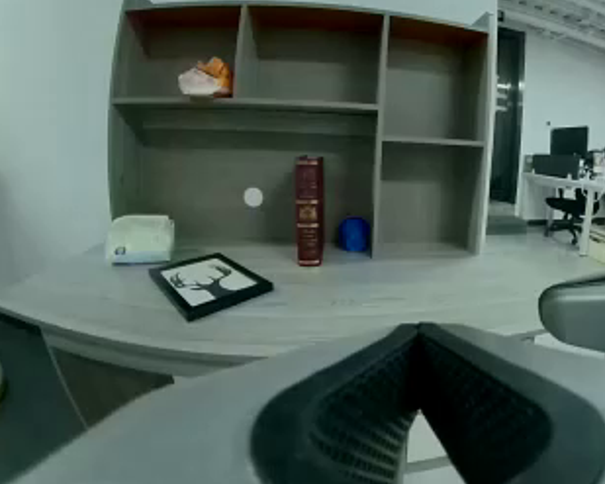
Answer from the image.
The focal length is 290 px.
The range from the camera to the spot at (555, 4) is 169.6 centimetres.
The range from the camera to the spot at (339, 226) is 74.7 centimetres.
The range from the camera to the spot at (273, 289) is 53.8 centimetres.
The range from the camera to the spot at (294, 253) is 70.8 centimetres.
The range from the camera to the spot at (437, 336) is 10.0 centimetres.
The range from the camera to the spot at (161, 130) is 75.5 centimetres.
